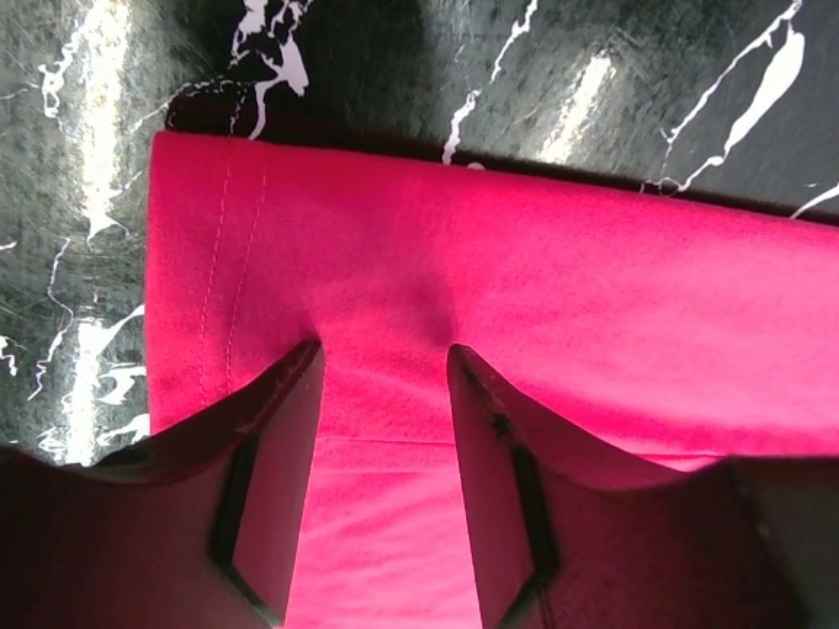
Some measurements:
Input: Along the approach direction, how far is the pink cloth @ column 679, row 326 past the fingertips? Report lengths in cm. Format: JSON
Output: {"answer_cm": 1.8}
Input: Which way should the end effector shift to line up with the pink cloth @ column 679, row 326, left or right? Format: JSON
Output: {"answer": "right"}
